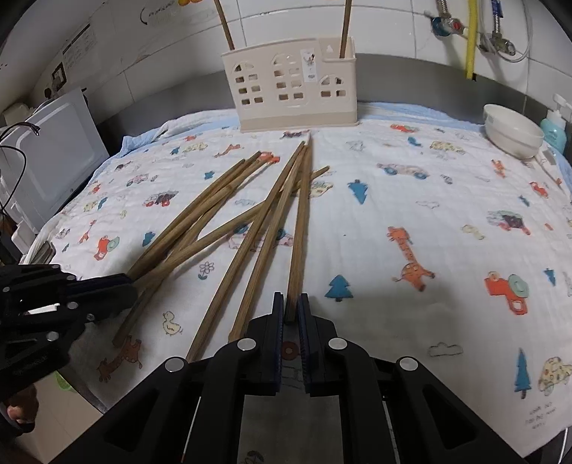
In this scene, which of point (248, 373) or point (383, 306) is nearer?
point (248, 373)

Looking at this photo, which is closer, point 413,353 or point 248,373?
point 248,373

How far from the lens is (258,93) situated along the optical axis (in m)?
0.30

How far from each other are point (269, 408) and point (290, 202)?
0.520 ft

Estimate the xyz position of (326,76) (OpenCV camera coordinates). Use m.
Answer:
(0.055, -0.218, 0.268)

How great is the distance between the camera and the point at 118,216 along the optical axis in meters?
0.25

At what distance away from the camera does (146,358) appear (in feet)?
0.37

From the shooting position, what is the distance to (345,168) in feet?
0.75

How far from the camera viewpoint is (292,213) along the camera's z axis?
0.19 metres

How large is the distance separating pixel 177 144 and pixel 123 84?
306 mm

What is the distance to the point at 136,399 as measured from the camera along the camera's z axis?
0.147ft

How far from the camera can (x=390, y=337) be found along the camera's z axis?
107 mm

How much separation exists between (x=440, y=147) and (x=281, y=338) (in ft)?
1.01

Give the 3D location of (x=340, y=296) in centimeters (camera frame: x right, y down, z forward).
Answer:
(3.2, 3.8, 13.1)

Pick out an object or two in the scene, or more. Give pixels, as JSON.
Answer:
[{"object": "white bowl", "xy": [512, 133]}, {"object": "blue soap bottle", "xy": [555, 128]}]

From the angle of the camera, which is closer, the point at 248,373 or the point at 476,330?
the point at 248,373

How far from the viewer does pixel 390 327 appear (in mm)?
111

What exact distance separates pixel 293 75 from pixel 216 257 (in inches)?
10.57
